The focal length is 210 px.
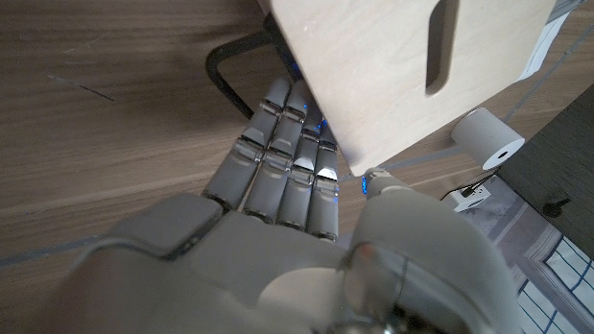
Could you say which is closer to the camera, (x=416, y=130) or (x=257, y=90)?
(x=416, y=130)

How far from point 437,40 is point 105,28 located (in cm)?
22.5

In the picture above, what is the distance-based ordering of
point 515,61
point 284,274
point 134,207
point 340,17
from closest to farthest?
point 284,274, point 340,17, point 515,61, point 134,207

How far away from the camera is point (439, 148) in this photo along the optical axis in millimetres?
440

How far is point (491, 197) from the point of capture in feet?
2.41

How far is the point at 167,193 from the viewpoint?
0.29 m

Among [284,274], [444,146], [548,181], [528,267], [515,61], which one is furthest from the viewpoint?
[548,181]

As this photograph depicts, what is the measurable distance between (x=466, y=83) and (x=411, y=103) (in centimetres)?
4.7

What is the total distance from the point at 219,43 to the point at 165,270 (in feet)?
0.59

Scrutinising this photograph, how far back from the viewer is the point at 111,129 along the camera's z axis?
20.8 centimetres

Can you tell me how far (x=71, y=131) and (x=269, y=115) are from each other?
199 mm

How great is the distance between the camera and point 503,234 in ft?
2.15

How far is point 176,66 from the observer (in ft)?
0.62

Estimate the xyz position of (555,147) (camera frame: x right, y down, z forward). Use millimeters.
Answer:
(1857, -129, 1473)

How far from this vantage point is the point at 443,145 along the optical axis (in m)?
0.44

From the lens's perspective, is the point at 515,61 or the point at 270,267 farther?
the point at 515,61

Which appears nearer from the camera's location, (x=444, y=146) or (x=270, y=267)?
(x=270, y=267)

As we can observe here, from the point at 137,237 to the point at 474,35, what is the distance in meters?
0.19

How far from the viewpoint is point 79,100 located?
7.25 inches

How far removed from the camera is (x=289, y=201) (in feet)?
0.35

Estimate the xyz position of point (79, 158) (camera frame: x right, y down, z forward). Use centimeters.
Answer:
(-21.4, -0.7, 21.8)

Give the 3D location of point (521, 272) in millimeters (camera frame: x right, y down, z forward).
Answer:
(655, 283, 587)

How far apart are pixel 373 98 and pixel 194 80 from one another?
160mm
